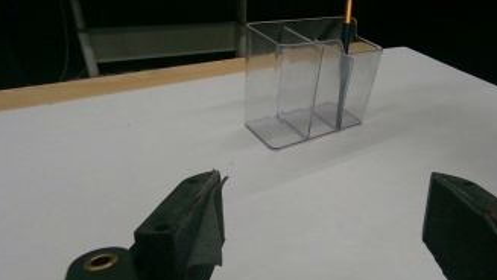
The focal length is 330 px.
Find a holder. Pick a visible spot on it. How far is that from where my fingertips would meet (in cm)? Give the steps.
Where the fingertips would meet: pixel (320, 201), depth: about 11.4 cm
Holder: pixel (309, 82), depth: about 29.6 cm
Ahead = object depth - fingertip depth = 29.6 - 11.4 = 18.2 cm
Right of the fingertips: about 0.6 cm
Down from the fingertips: about -9.4 cm
Total distance = sqrt(ahead^2 + right^2 + down^2) = sqrt(18.2^2 + 0.6^2 + (-9.4)^2) = 20.5 cm
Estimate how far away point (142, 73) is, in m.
0.470
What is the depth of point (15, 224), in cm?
22.1
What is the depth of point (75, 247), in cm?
21.2
